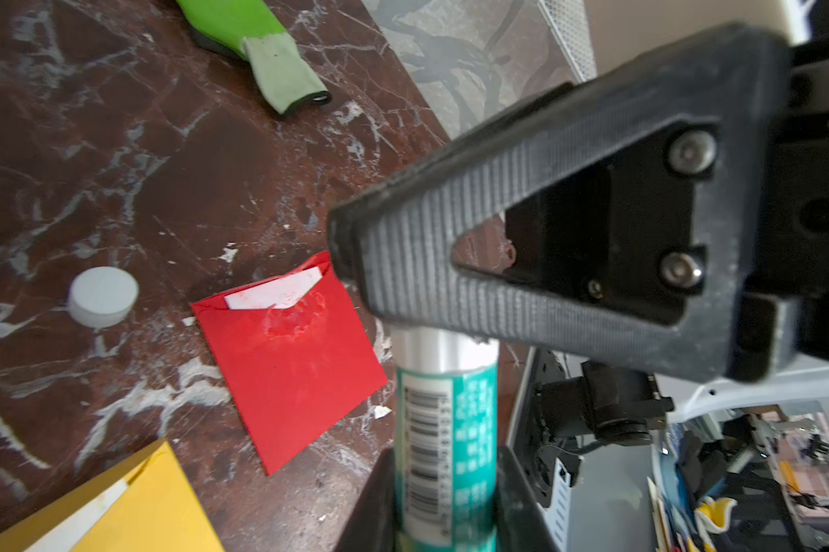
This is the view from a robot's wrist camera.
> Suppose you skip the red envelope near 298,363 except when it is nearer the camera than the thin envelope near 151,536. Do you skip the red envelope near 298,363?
Yes
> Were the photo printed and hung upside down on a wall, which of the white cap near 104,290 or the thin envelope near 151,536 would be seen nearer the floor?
The white cap
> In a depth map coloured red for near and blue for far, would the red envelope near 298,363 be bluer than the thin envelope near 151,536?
Yes
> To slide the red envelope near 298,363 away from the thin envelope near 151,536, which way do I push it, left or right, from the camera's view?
Right
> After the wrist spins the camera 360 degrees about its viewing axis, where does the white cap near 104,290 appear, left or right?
Left
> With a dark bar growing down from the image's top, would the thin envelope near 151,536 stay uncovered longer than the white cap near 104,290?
Yes
